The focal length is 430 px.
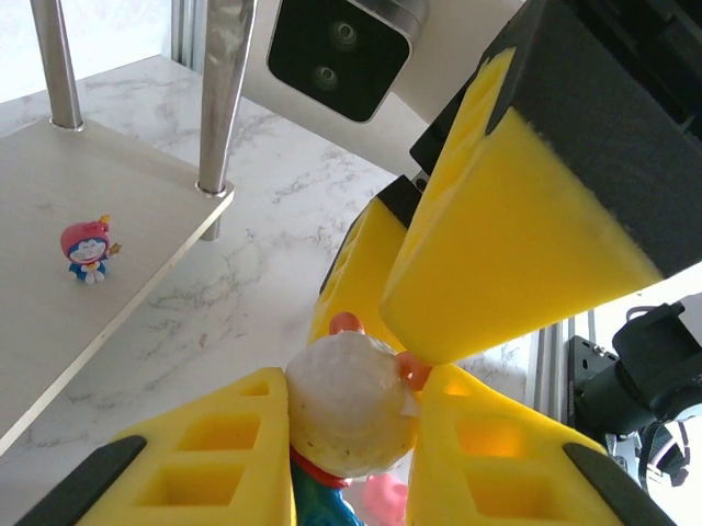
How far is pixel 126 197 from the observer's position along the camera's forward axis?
38.6cm

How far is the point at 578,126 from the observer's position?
0.219 ft

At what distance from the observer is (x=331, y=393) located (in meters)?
0.080

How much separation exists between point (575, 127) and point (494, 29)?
0.083 metres

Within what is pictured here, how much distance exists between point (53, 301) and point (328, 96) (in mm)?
264

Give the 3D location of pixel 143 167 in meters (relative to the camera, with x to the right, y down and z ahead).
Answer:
(-0.203, -0.093, 0.421)

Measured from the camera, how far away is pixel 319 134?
2.475 ft

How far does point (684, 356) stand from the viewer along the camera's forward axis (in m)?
0.358

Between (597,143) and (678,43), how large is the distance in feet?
0.155

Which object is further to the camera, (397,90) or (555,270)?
(397,90)

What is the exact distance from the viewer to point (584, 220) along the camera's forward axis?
6.3cm

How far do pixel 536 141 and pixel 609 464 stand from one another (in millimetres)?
47

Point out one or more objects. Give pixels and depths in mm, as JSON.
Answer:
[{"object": "red-hooded toy", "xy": [87, 250], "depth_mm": 296}]

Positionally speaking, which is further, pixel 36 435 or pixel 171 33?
pixel 171 33

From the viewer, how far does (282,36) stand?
0.447 ft

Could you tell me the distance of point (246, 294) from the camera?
1.430ft

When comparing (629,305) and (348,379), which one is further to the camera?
(629,305)

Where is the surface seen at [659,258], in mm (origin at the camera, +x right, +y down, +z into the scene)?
(46, 0, 63)
